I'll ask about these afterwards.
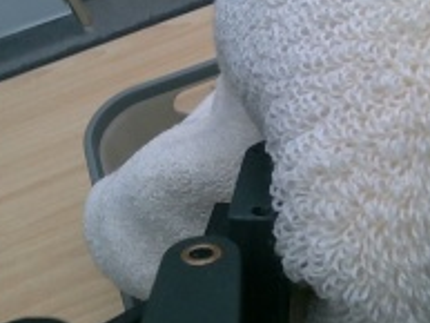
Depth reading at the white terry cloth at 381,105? 76 mm
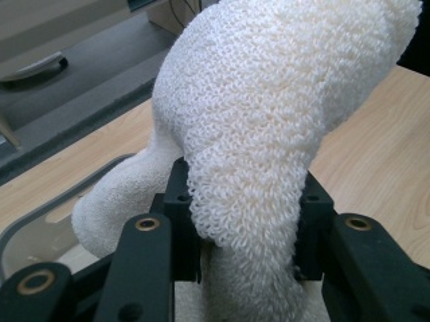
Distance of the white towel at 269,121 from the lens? 80 mm
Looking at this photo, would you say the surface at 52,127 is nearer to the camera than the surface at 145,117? no
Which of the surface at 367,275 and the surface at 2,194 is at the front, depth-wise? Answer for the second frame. the surface at 367,275
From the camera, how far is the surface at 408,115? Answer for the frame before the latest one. 75 mm
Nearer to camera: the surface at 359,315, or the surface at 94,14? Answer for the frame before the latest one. the surface at 359,315
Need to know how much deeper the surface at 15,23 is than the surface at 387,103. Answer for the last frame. 592 mm
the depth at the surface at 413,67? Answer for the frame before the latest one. 75 mm
